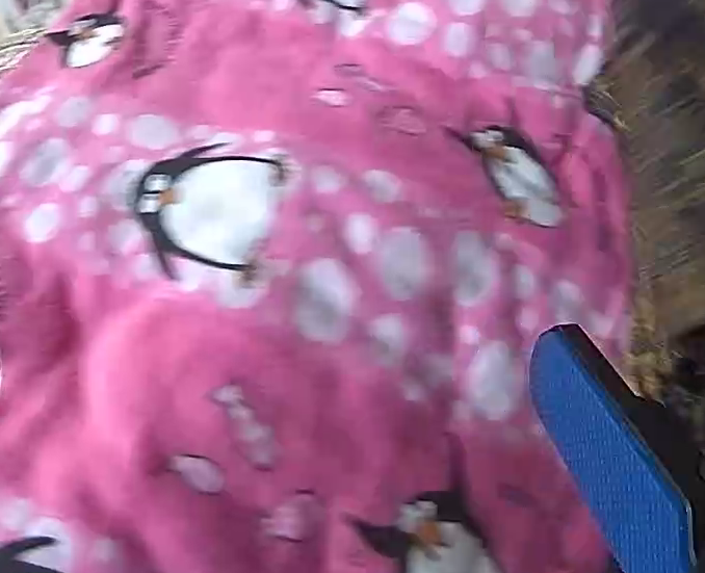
Report the depth value at pixel <431, 389>. Use millimeters.
Somewhere near 188 mm.

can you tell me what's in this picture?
a fuzzy pink fabric printed with cartoon penguins, fish and white dots fills most of the view, with a blue gripper pad at the lower right.

Find the distance between pixel <98, 263> and the camera. Use millimeters.
Depth: 185 mm.

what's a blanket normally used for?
keeping warm

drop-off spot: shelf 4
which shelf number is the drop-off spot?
the drop-off spot is shelf 4.

Tell me the distance from the camera to the pink penguin blanket at pixel <232, 122>. Use millimeters.
214 mm from the camera.

How much more depth does pixel <543, 283> have than pixel <667, 447>? Use millimeters.
Around 129 mm deeper.

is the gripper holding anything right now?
nothing that can be seen

